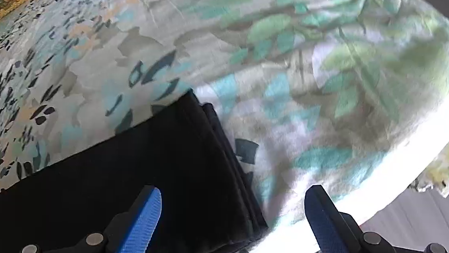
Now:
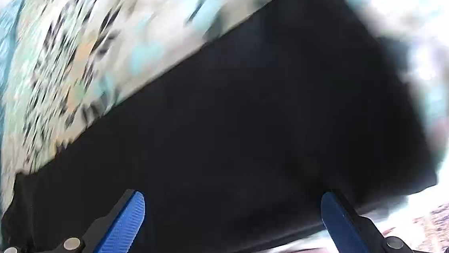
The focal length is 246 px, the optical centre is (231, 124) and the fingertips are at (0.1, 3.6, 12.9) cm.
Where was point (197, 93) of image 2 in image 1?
[103, 172]
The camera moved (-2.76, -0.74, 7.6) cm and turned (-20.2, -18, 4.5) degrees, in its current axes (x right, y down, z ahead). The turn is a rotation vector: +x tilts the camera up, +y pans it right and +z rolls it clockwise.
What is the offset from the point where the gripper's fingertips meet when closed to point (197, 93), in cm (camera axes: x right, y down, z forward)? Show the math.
In image 1: (103, 172)
Lens distortion: too large to triangulate
Depth by eye ≈ 17.5 cm
Right of the camera = (x − centre x) × depth / focal length = (197 − 231) × 17.5 / 246 = -2.4 cm
Down from the camera = (y − centre y) × depth / focal length = (93 − 124) × 17.5 / 246 = -2.2 cm
From the fingertips = (right, down, depth) − fingertips = (-2.4, -2.2, 17.5) − (0.1, 3.6, 12.9) = (-2.5, -5.8, 4.6) cm
If I closed now, would that point be between the fingertips? no
